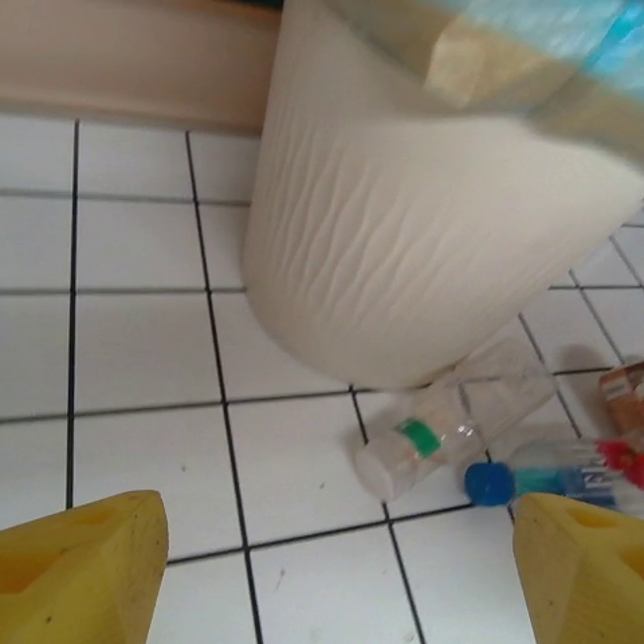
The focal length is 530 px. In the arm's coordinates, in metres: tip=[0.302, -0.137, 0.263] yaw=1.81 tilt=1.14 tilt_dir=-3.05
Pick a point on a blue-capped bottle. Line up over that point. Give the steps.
Blue-capped bottle: at (625, 476)
Spot straight below the gripper: below the image
Error right in the image ≈ 0.280 m
Error up in the image ≈ 0.115 m
Image right, in the arm's axes = (cos(yaw), sin(yaw)) = (cos(1.81), sin(1.81)) = (-0.237, 0.972)
Image up, in the arm's axes = (-sin(yaw), cos(yaw)) = (-0.972, -0.237)
Move = error right × image right + error up × image up = 0.280 × (-0.237, 0.972) + 0.115 × (-0.972, -0.237) = (-0.178, 0.245) m
New position = tip + move = (0.302, -0.137) + (-0.178, 0.245) = (0.124, 0.108) m
Length of the move = √((-0.178)² + 0.245²) = 0.303 m
Lined up before the move (within 0.02 m)? 0.303 ≥ 0.02, so no
